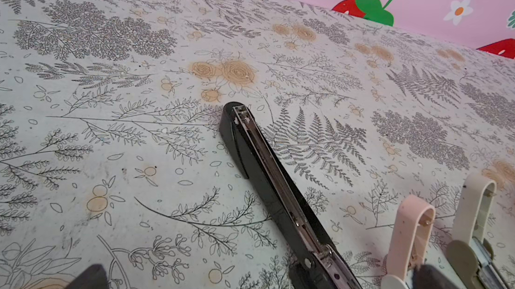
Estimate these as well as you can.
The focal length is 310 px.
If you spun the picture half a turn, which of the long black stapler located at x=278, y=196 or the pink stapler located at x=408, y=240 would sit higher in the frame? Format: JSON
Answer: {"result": "the pink stapler"}
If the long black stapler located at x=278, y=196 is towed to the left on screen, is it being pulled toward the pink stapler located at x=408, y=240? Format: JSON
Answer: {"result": "no"}
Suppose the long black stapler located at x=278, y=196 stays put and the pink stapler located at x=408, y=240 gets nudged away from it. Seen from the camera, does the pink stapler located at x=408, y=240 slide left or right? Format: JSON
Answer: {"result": "right"}
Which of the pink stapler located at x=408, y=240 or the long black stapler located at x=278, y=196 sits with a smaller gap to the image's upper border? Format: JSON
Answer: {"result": "the long black stapler"}
